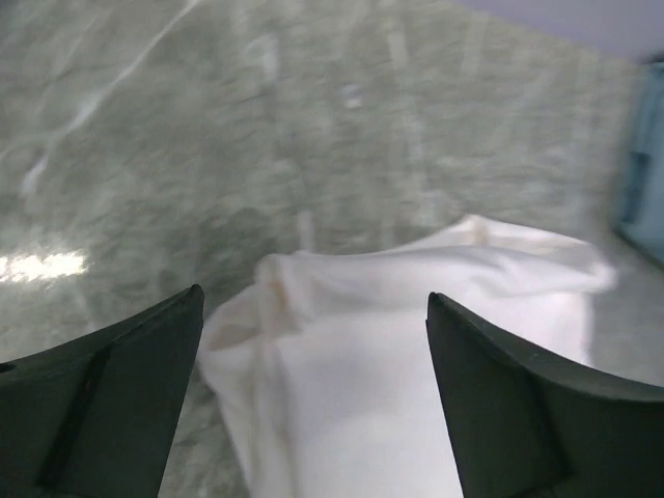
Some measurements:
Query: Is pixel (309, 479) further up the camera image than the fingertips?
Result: No.
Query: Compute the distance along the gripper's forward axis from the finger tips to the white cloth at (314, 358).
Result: 2.9 centimeters.
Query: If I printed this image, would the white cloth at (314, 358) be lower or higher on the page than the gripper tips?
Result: Lower.
